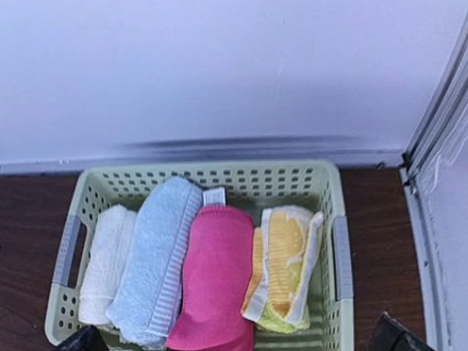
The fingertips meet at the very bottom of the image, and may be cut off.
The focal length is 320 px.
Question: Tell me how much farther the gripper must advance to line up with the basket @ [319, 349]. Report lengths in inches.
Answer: 5.5

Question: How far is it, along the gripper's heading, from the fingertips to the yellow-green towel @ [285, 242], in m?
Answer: 0.195

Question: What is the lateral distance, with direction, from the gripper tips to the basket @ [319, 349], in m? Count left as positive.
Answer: -0.088

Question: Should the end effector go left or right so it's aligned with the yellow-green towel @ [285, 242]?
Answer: right

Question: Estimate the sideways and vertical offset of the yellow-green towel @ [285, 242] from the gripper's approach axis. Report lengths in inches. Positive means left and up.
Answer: -1.9, -3.8

